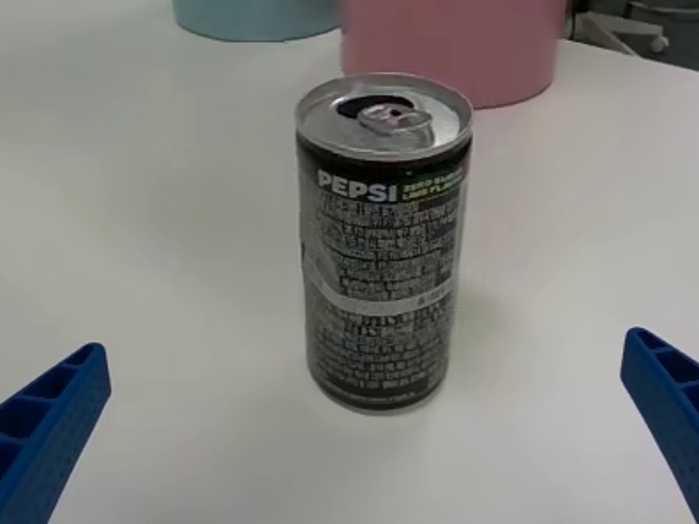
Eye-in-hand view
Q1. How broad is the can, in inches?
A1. 1.9 in

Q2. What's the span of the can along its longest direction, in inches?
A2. 4.4 in

